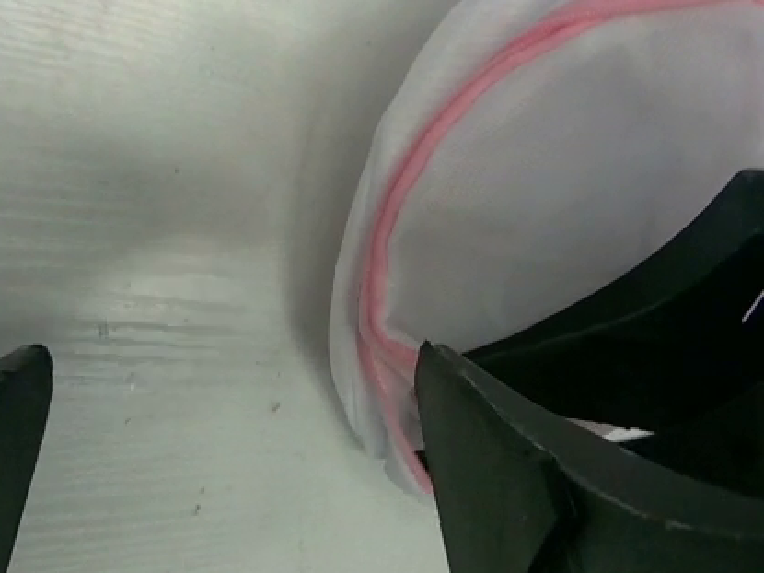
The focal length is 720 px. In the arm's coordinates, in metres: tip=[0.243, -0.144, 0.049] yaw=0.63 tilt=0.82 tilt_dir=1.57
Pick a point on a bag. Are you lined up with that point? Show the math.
Bag: pixel (584, 104)
Spot straight below the gripper: (158, 299)
Gap right in the image ≈ 0.122 m
Gap up in the image ≈ 0.050 m
Image right, in the arm's axes = (cos(yaw), sin(yaw)) = (cos(0.63), sin(0.63)) = (0.808, 0.589)
Image up, in the arm's axes = (-sin(yaw), cos(yaw)) = (-0.589, 0.808)
Move = gap right × image right + gap up × image up = 0.122 × (0.808, 0.589) + 0.050 × (-0.589, 0.808) = (0.069, 0.112) m
Goal = tip + move = (0.243, -0.144) + (0.069, 0.112) = (0.312, -0.032) m
Length of the move = √(0.069² + 0.112²) = 0.132 m
Lined up (within 0.02 m)? 0.132 ≥ 0.02, so no
